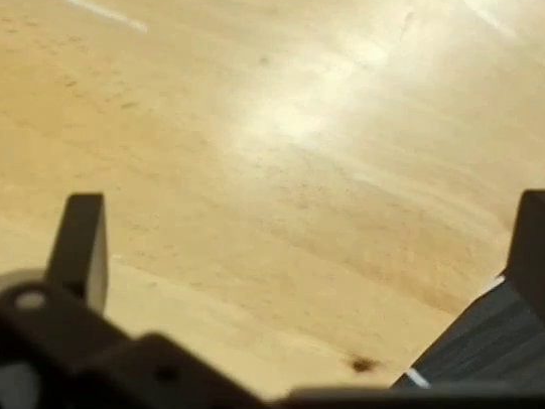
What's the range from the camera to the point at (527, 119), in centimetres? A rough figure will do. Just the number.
33
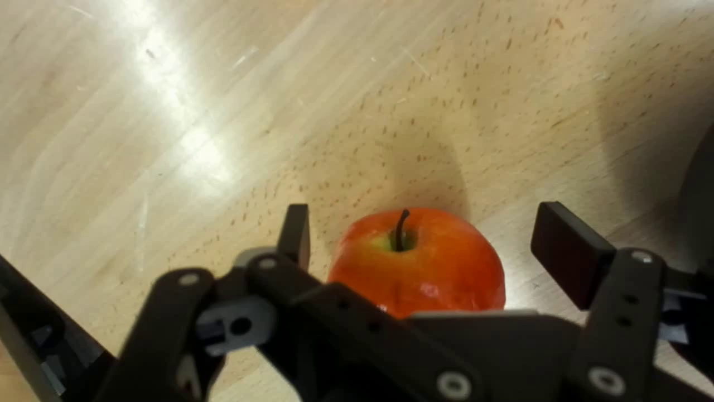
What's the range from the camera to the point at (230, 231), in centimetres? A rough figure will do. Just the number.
24
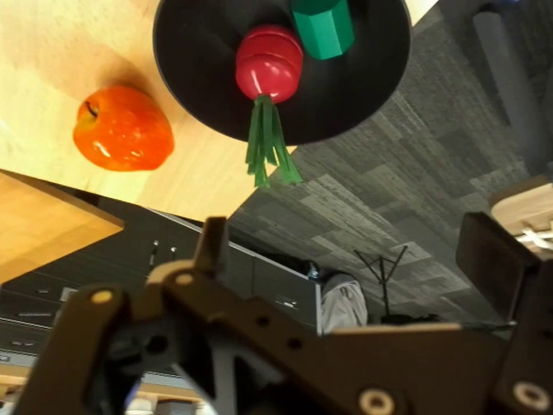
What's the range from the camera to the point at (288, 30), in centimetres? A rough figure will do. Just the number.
33
